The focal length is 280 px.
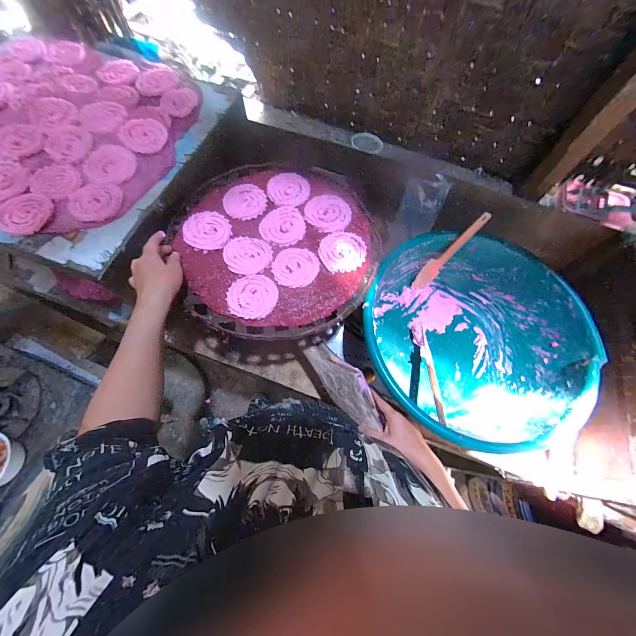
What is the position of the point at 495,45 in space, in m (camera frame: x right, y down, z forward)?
(0.339, -0.520, 0.527)

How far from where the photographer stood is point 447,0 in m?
0.505

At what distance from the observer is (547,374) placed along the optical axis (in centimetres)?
56.1

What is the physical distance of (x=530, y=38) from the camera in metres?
0.497

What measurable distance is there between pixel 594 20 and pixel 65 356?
5.230ft

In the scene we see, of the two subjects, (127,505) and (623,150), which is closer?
(127,505)

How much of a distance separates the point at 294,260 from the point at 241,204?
0.162m

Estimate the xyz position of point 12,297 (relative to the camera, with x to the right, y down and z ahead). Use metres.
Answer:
(-0.975, -0.064, 0.879)

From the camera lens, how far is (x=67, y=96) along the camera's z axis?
55.6 centimetres

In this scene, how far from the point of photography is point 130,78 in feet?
2.012

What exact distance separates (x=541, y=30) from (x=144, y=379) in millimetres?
850

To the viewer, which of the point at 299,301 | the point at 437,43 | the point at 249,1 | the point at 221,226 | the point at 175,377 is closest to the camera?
the point at 299,301

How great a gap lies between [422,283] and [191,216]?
531mm

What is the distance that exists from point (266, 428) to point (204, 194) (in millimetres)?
467

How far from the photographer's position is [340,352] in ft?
2.126

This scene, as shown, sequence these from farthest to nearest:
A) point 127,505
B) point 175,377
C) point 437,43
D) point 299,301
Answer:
point 175,377
point 437,43
point 299,301
point 127,505

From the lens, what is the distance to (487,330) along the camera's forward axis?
27.03 inches

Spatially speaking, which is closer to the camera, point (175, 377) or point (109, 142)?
point (109, 142)

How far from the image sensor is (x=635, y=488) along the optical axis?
432 mm

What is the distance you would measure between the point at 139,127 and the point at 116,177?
0.120 meters

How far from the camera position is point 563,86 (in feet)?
1.712

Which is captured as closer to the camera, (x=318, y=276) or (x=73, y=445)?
(x=73, y=445)

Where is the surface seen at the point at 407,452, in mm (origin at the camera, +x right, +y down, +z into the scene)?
(141, 212, 435)
